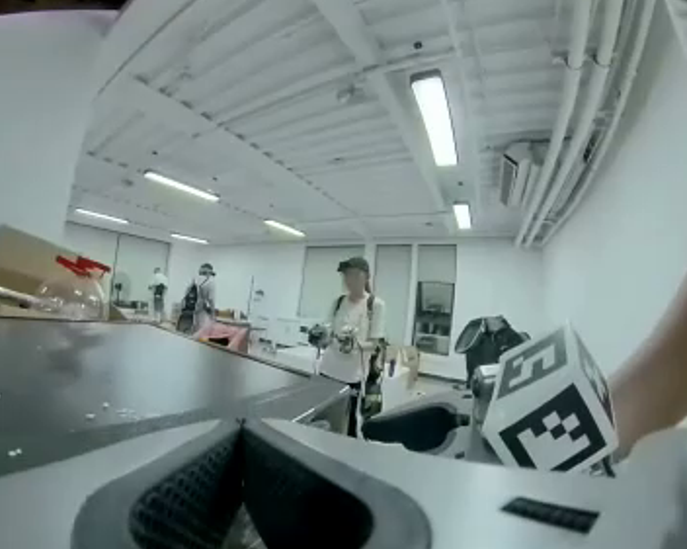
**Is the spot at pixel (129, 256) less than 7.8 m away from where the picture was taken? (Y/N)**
Y

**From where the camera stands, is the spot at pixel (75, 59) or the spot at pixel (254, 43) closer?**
the spot at pixel (75, 59)

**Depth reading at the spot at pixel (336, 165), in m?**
3.50 m

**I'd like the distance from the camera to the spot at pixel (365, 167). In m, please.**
3.52 m

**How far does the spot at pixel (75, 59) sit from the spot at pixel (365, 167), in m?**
3.06 m

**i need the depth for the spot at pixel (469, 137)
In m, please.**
2.66 m

